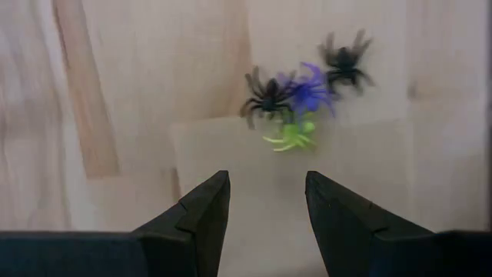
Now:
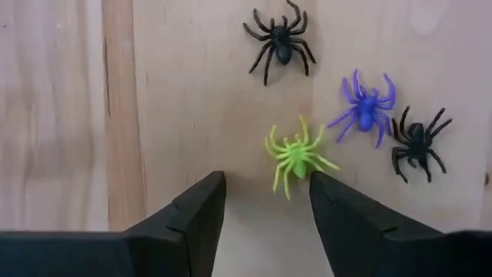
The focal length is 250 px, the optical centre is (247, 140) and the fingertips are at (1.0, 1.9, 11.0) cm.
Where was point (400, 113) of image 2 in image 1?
[325, 39]
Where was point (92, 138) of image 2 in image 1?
[57, 94]
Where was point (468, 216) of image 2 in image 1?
[401, 126]
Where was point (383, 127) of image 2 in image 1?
[313, 53]
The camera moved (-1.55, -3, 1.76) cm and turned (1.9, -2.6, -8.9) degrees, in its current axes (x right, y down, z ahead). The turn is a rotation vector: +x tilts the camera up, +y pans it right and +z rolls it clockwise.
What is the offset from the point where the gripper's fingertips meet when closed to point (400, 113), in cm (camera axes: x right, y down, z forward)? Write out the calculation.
In image 1: (325, 39)
Lens distortion: small
Without the rotation = (325, 39) rotated by (-1.9, 2.6, 8.9) degrees = (351, 61)
Parallax in y = 61 - 113 = -52 px
Pixels from centre = 61 - 140 = -79 px
Depth = (focal length · move down - pixels from centre · move ahead) / parallax = (250 · (-3) - (-79) · 1.76) / (-52) = (-750 - (-139.04)) / (-52) = -610.96 / (-52) = 11.7 cm
Right of the camera = (x - centre x) · depth / focal length = (400 - 247) · 11.7 / 250 = 7.2 cm
Down from the camera = (y - centre y) · depth / focal length = (113 - 140) · 11.7 / 250 = -1.3 cm
From the fingertips = (right, down, depth) - fingertips = (7.2, -1.3, 11.7) - (1.0, 1.9, 11.0) = (6.2, -3.2, 0.7) cm
Would the fingertips close on that exact spot? no
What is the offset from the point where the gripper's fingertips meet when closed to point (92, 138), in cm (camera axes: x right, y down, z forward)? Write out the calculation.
In image 1: (57, 94)
Lens distortion: small
Without the rotation = (57, 94) rotated by (-1.9, 2.6, 8.9) degrees = (84, 77)
Parallax in y = 77 - 138 = -61 px
Pixels from centre = 77 - 140 = -63 px
Depth = (focal length · move down - pixels from centre · move ahead) / parallax = (250 · (-3) - (-63) · 1.76) / (-61) = (-750 - (-110.88)) / (-61) = -639.12 / (-61) = 10.5 cm
Right of the camera = (x - centre x) · depth / focal length = (92 - 247) · 10.5 / 250 = -6.5 cm
Down from the camera = (y - centre y) · depth / focal length = (138 - 140) · 10.5 / 250 = -0.1 cm
From the fingertips = (right, down, depth) - fingertips = (-6.5, -0.1, 10.5) - (1.0, 1.9, 11.0) = (-7.5, -2.0, -0.5) cm
Would the fingertips close on that exact spot? no
